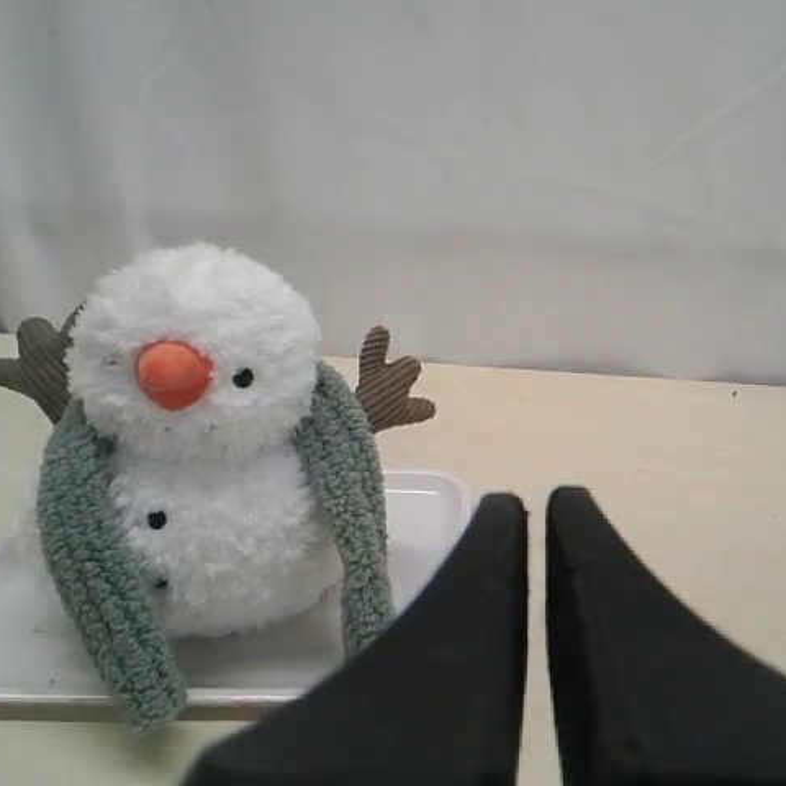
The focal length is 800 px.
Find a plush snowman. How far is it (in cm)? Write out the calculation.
Location: (208, 490)
Edge pixels: (124, 269), (256, 627)
Span in the image = sqrt((256 - 124)^2 + (627 - 269)^2) = 382 px
Real span: about 17.6 cm
Distance = focal length * real span / span in the image = 800 * 17.6 / 382 = 36.9 cm
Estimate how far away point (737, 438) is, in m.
0.636
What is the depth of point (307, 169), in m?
0.674
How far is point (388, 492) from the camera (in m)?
0.541
